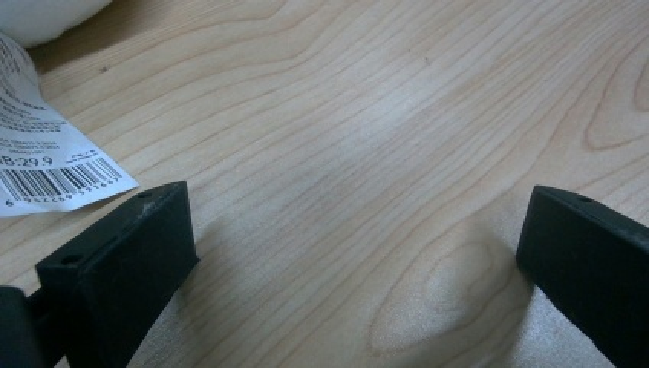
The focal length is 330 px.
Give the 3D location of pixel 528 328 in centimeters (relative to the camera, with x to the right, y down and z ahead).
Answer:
(5.4, 3.8, 8.8)

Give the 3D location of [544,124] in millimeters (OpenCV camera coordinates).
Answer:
(77, -21, 115)

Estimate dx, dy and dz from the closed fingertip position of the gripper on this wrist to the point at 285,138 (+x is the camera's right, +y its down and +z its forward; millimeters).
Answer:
(-23, -17, 1)

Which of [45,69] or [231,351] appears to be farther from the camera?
[45,69]

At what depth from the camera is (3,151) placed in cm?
9.5

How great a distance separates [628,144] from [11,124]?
0.201 m

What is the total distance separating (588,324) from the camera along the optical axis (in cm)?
6.7

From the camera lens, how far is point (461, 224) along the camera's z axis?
100 millimetres

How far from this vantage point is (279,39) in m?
0.133

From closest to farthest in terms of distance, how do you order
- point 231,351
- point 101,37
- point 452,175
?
1. point 231,351
2. point 452,175
3. point 101,37

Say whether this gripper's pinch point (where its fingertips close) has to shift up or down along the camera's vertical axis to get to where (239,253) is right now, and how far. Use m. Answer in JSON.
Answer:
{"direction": "down", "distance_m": 0.018}

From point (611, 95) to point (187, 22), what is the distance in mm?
166

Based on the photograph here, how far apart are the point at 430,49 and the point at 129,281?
0.126m

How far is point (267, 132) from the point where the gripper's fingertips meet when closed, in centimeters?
3.6

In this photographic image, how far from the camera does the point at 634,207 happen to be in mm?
102

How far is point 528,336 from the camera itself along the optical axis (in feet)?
0.285

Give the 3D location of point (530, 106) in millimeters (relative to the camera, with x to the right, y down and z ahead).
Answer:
(74, -28, 119)

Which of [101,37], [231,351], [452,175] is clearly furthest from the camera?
[101,37]

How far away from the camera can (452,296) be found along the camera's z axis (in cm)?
9.1

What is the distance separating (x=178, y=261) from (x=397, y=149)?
74 millimetres

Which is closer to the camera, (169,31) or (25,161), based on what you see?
(25,161)

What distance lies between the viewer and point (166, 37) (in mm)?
133

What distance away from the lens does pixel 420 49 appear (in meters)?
0.130

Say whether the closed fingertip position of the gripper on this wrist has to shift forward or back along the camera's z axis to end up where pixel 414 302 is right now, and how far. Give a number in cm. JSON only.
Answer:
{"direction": "back", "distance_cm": 2.1}

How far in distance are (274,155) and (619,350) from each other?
95 mm

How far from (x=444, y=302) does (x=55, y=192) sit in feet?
0.382
